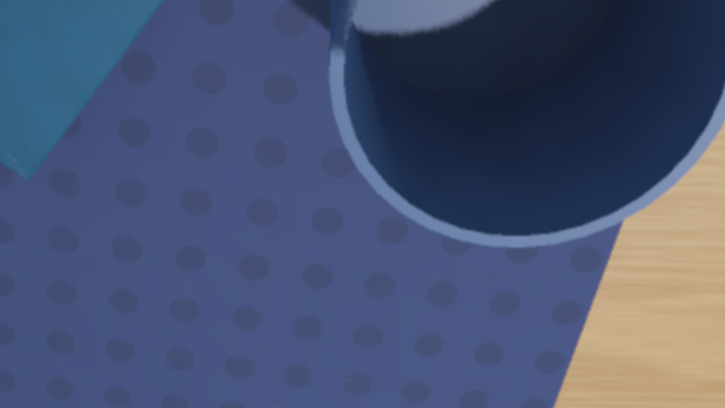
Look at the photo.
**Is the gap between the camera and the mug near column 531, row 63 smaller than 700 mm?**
Yep.

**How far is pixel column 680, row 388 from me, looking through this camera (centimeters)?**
The depth is 36.8 cm.

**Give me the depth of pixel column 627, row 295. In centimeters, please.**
34.7 cm.

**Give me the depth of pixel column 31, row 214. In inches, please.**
Estimated at 12.8 in.

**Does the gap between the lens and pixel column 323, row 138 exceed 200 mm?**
Yep.

